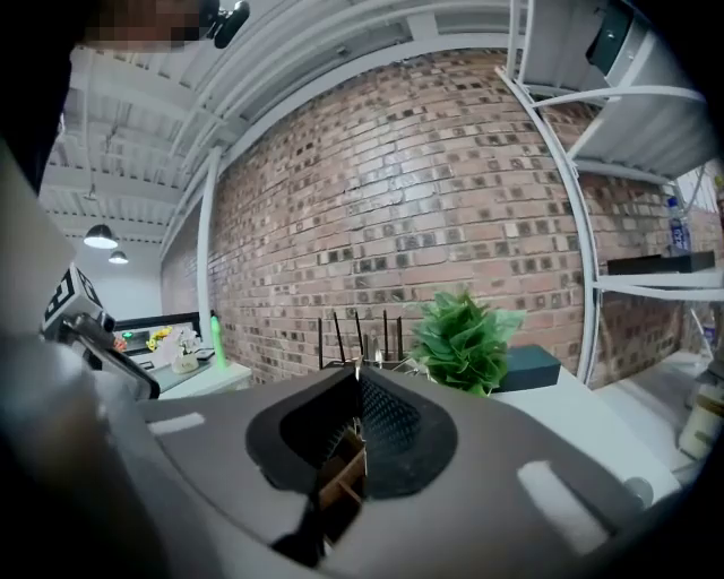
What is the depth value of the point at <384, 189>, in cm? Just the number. 61.4
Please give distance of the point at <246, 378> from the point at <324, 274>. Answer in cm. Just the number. 56.6
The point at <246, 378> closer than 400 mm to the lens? No
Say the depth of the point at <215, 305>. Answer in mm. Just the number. 1290
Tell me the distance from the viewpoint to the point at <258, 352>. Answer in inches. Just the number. 38.7
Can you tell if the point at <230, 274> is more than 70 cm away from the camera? Yes
